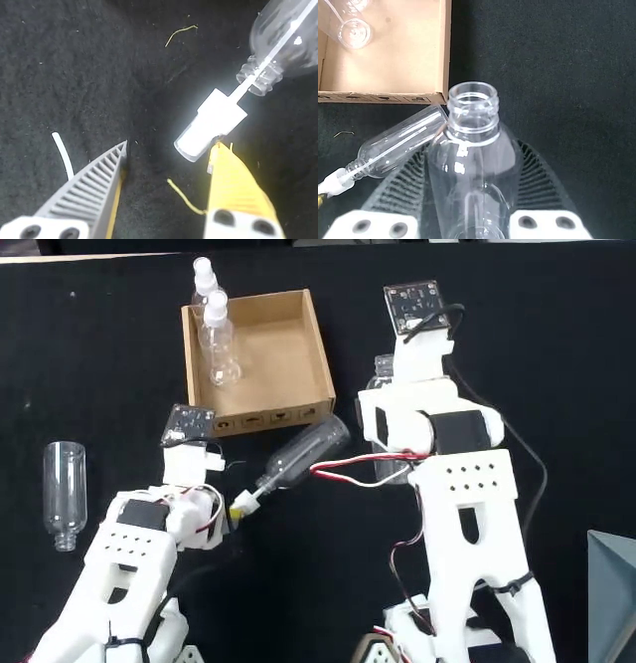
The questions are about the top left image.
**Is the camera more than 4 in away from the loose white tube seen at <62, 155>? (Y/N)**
Y.

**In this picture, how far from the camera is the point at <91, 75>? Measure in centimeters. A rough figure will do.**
14 cm.

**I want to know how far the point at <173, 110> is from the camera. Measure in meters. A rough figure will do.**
0.15 m.

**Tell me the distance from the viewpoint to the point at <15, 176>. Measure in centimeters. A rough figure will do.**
15 cm.

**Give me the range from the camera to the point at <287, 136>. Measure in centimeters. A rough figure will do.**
15 cm.

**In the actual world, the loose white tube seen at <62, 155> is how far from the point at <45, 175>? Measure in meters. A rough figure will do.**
0.02 m.

